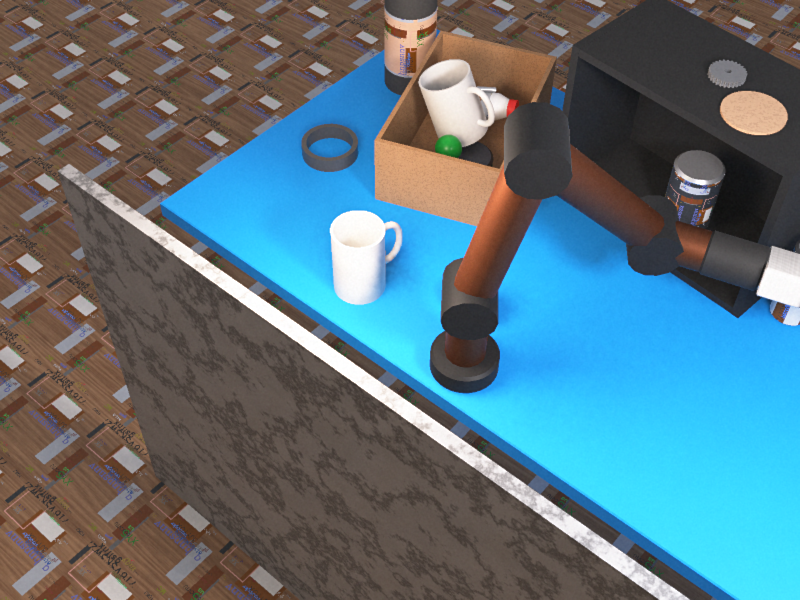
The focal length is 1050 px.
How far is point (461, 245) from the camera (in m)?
1.58
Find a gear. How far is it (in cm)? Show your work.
Position in the image: (727, 73)
Opposite edges: (709, 69), (745, 78)
Size in pixels = sqrt((745 - 709)^2 + (78 - 69)^2) = 37 px
Actual size ≈ 4.8 cm
Depth = focal length * actual size / size in pixels = 1050 * 4.8 / 37 = 136.2 cm
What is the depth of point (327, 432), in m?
1.36
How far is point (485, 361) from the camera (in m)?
1.40
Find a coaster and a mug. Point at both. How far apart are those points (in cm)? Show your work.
Coaster: at (753, 113), depth ≈ 135.4 cm
Mug: at (361, 264), depth ≈ 144.3 cm
Difference across the image ≈ 54.6 cm
Depth difference = 144.3 - 135.4 = 8.9 cm
Straight-line distance = sqrt(difference across the image^2 + depth difference^2) = sqrt(54.6^2 + 8.9^2) = 55.3 cm
